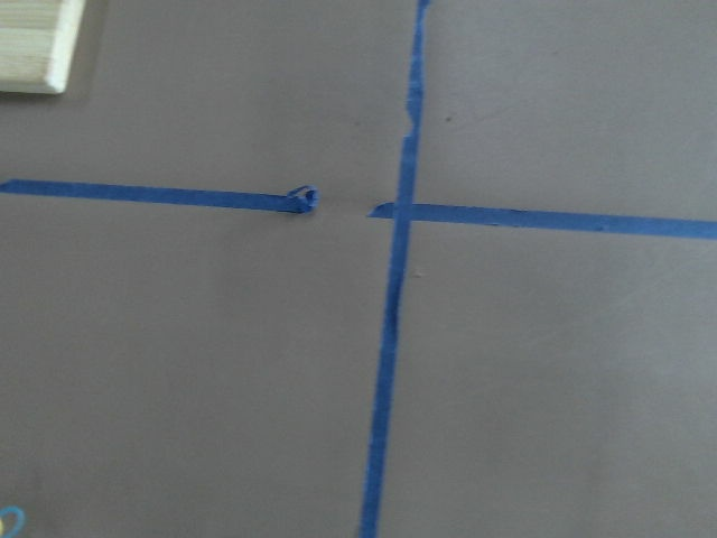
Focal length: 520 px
distance camera the point at column 308, row 64
Report lengths in millimeters. Just the number.
Answer: 329
How far is the point at column 167, row 18 located from the point at column 450, row 110 in millimeters? Just the number.
Answer: 206
Give me the range from the camera to the point at column 152, row 348. Report lengths in millimeters. Just the number.
Answer: 325
I'm wondering how far the point at column 584, row 191 is from the point at column 82, row 367. Report lengths in millimeters. Just the number.
Answer: 325
